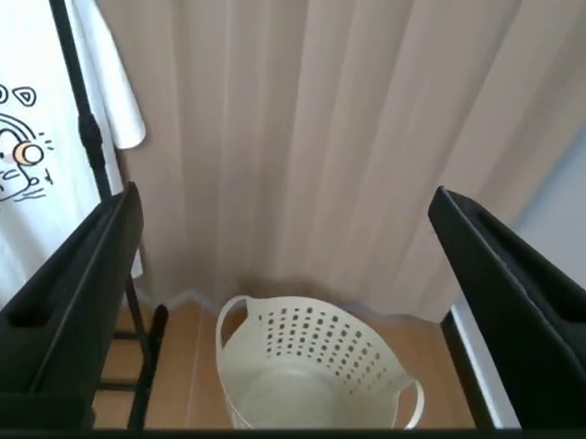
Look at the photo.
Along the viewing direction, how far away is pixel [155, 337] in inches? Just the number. 45.6
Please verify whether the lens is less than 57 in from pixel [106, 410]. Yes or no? yes
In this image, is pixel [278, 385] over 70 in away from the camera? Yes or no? no
